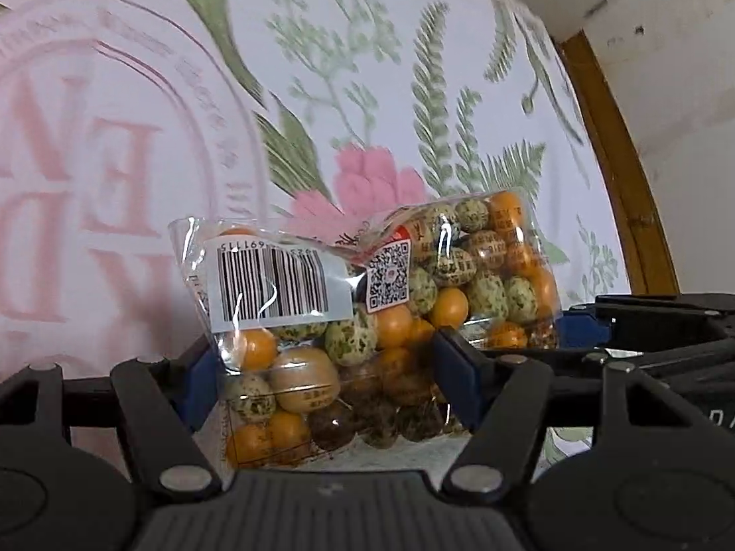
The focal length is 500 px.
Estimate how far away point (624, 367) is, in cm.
8.9
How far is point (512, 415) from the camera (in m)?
0.076
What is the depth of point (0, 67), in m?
0.256
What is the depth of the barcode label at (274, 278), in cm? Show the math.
Physical size ≈ 4.1 cm
Edge pixels: (207, 285), (346, 271)
Apparent size = √((346 - 207)² + (285 - 271)²) = 140 px
Distance from the camera = focal length × physical size / apparent size = 500 × 4.1 / 140 = 14.6 cm
